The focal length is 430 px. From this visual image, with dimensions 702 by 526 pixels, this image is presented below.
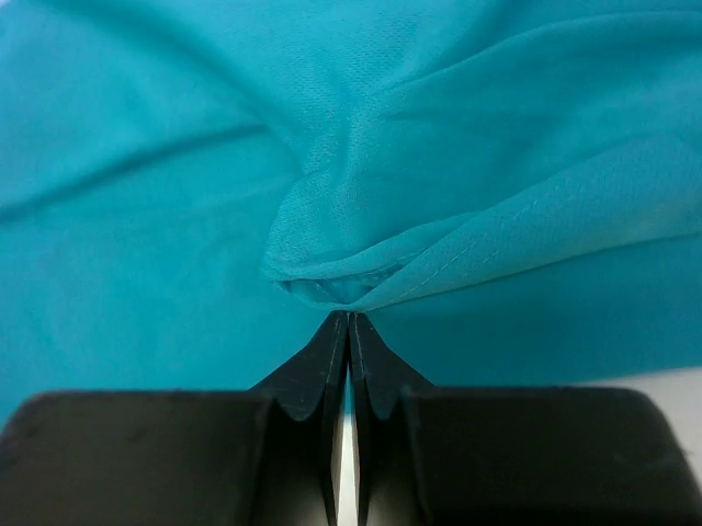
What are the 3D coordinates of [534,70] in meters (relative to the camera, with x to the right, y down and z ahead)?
(0.066, -0.068, 0.152)

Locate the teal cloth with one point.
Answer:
(362, 274)

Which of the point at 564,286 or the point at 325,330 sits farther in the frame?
the point at 564,286

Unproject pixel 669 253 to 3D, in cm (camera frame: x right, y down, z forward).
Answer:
(11.4, -0.3, 15.2)

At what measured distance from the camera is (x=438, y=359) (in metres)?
0.162

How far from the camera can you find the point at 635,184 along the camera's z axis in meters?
0.147

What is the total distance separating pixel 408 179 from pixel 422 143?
0.045ft

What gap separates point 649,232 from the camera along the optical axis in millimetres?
150

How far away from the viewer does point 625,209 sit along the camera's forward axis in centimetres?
14.8

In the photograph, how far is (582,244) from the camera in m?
0.152

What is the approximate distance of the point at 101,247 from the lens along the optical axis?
198 mm

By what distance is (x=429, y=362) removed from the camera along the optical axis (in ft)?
0.530

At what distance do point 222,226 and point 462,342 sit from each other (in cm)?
11.0

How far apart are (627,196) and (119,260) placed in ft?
0.683

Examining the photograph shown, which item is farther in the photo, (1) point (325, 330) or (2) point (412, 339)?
(2) point (412, 339)

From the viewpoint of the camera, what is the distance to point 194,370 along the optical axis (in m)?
0.188

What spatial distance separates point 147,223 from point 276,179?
0.208 ft

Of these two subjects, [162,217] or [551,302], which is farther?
[162,217]
